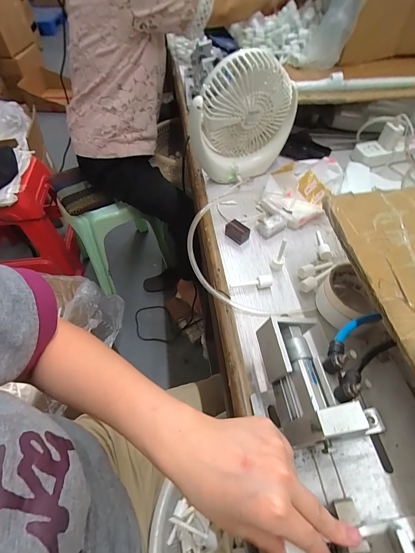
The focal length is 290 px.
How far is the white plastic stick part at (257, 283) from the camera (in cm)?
43.8
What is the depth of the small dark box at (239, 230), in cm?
50.3
